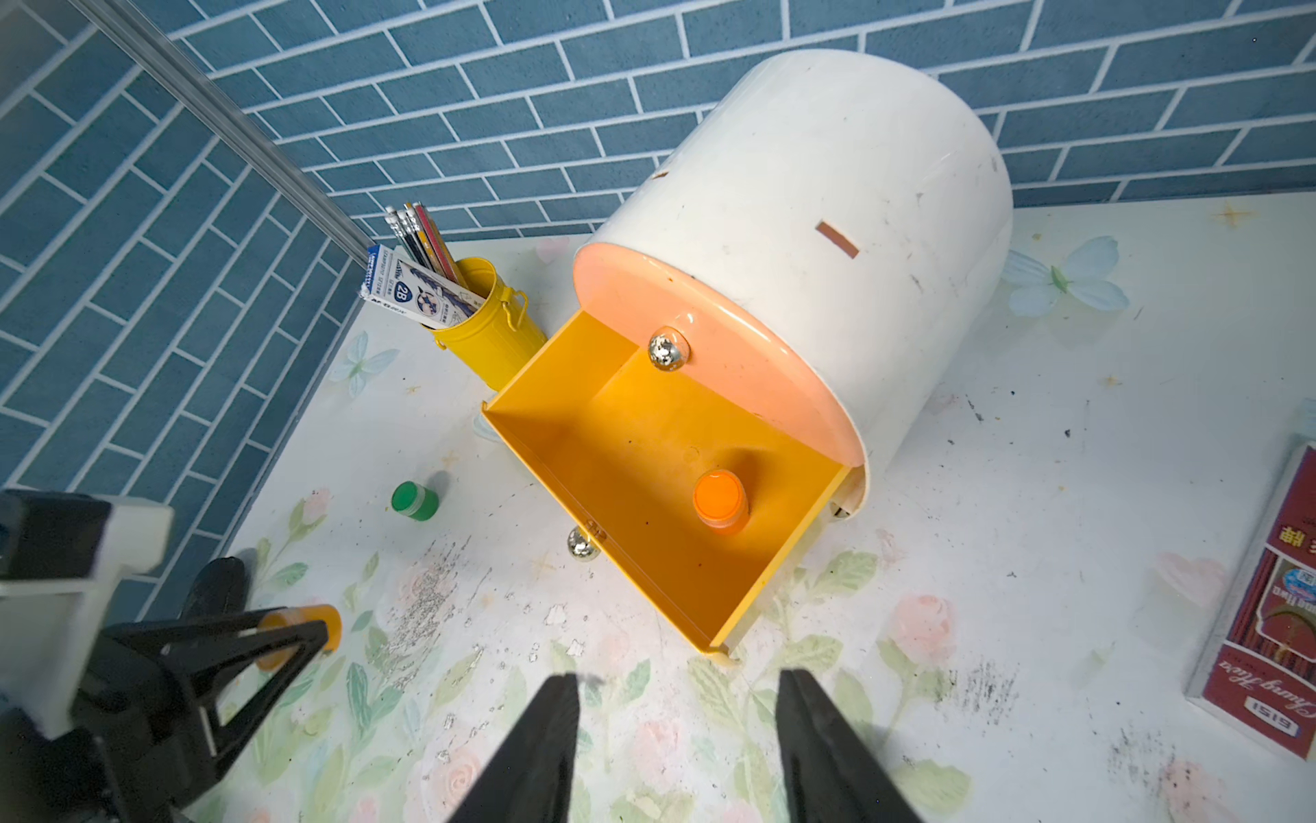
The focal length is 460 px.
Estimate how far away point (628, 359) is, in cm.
39.4
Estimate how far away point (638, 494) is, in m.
0.35
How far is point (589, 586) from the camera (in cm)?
43.4
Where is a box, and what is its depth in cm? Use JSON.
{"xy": [404, 287], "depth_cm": 43.1}
